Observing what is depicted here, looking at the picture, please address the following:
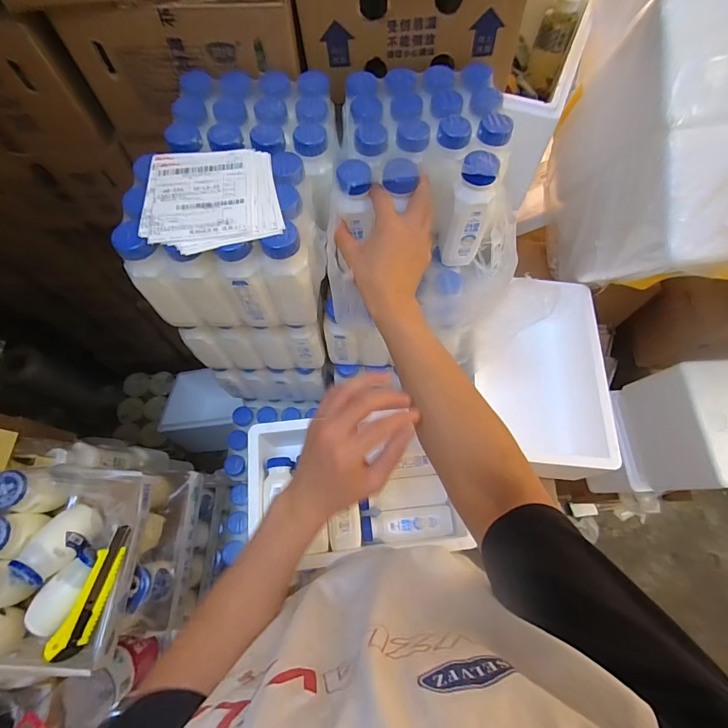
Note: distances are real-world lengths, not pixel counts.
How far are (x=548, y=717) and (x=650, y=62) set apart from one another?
0.669 m

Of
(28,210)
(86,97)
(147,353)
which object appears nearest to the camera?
(86,97)

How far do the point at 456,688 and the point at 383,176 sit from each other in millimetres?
445

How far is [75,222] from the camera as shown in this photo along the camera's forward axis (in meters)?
0.718

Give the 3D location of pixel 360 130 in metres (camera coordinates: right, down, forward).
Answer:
(-0.004, -0.272, 0.452)

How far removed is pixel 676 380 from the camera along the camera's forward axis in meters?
0.731

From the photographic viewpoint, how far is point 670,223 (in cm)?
47.4

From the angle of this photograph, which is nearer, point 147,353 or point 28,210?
point 28,210

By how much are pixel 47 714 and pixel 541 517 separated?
2.749 feet

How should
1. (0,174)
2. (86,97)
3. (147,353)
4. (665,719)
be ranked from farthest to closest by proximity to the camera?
(147,353)
(0,174)
(86,97)
(665,719)

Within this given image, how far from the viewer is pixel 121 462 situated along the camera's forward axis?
733 mm

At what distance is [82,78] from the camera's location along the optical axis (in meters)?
0.516

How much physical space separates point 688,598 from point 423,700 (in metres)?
1.719

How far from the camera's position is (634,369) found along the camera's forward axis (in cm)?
101.3

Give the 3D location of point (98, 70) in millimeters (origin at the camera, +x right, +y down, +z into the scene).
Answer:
(-342, -377, 499)

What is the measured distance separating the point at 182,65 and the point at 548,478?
83.7 cm

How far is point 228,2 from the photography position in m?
0.442

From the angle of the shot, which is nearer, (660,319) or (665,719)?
(665,719)

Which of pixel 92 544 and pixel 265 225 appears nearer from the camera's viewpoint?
pixel 265 225

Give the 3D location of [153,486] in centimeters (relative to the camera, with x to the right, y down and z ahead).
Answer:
(-32.6, 19.1, 60.3)

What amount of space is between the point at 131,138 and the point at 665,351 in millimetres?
1155

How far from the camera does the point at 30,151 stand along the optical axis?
1.966ft

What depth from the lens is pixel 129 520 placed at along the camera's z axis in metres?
0.548
